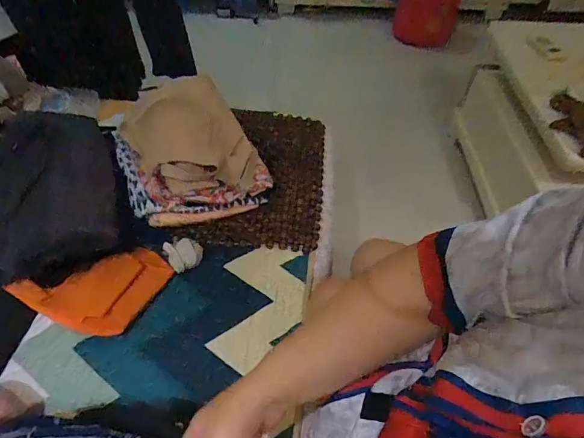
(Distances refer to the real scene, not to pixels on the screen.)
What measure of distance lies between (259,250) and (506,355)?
1.668ft

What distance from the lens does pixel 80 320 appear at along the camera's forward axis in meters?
0.638

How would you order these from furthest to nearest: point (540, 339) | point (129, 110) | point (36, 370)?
point (129, 110)
point (36, 370)
point (540, 339)

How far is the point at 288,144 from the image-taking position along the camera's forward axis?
94.8 centimetres

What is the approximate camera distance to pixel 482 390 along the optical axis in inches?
11.30

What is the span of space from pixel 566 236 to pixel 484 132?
0.921 metres

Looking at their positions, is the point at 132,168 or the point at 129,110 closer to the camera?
the point at 132,168

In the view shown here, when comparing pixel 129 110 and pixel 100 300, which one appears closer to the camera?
pixel 100 300

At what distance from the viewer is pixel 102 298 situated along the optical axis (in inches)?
26.15

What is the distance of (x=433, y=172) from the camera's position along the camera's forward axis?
1.355m

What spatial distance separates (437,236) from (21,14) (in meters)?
1.068

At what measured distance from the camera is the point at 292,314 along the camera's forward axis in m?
0.673

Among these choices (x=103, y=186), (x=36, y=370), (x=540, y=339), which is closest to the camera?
(x=540, y=339)

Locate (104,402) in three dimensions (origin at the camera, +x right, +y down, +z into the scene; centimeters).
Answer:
(-27.3, 26.7, 57.0)

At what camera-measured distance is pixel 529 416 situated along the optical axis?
0.802ft

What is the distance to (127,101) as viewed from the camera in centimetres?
105.1

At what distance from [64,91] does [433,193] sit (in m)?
1.223

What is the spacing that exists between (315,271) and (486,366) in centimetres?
46.5

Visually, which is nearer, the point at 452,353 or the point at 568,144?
the point at 452,353

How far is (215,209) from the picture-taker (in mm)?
753

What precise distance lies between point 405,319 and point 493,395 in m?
0.111

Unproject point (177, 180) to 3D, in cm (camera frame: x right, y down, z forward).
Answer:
(-19.3, -6.6, 66.3)

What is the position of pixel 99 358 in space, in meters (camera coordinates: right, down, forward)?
(-0.302, 0.219, 0.616)
